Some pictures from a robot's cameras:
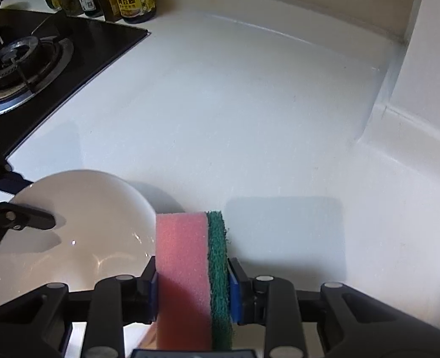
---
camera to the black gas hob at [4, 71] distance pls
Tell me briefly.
Its depth is about 37.2 cm.

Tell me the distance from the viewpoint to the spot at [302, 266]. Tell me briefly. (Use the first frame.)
The depth is 24.5 cm.

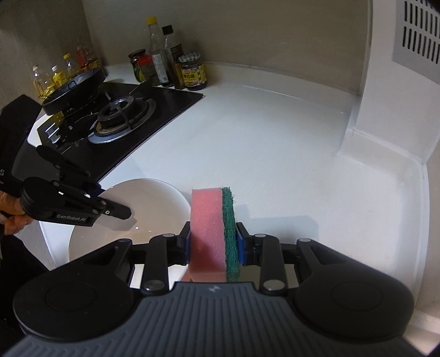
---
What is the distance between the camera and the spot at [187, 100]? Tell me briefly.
It's roughly 49.1 cm from the lens.

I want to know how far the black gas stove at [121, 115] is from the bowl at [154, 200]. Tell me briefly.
About 30.3 cm.

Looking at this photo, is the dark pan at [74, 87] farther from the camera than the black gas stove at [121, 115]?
Yep.

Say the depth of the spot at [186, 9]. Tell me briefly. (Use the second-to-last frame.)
It's roughly 48.5 cm from the lens.

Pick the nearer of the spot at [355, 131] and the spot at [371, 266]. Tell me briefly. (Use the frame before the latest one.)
The spot at [371, 266] is in front.

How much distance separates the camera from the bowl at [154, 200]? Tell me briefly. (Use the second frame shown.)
Maybe 23.2 cm.

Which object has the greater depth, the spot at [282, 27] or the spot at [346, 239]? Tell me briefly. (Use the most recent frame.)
Looks like the spot at [282, 27].

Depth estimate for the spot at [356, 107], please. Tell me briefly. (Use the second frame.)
Approximately 28.9 cm.

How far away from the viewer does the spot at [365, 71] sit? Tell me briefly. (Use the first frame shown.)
About 37.6 cm.

